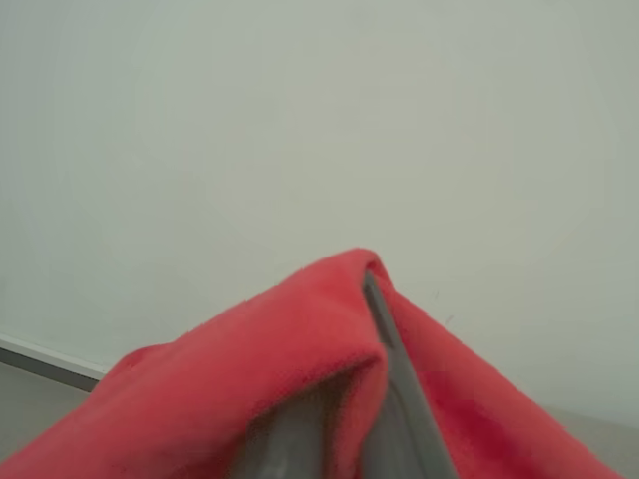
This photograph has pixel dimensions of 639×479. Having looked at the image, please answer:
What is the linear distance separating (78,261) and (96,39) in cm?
35.4

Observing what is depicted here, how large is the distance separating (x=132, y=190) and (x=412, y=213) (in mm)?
432

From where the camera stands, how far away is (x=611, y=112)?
1.566 ft

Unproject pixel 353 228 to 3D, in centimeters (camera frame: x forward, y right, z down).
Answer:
(60.9, 4.9, -1.5)

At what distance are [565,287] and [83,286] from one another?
77.3 centimetres

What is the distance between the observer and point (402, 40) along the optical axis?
52.9 centimetres

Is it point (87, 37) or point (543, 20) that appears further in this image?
point (87, 37)

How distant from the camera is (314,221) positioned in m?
0.624

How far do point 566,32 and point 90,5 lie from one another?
2.049 feet

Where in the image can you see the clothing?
(217,433)

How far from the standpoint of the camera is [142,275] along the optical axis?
734 mm

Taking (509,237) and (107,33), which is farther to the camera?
(107,33)

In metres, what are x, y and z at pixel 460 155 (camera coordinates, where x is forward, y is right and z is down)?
(0.542, 0.179, -0.107)

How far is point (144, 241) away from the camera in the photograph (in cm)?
71.5

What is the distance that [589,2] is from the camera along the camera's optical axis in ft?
1.499

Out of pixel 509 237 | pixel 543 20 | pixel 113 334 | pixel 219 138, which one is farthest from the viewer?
pixel 113 334

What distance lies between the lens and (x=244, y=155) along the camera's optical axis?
0.630 m

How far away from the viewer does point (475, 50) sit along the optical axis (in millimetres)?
507
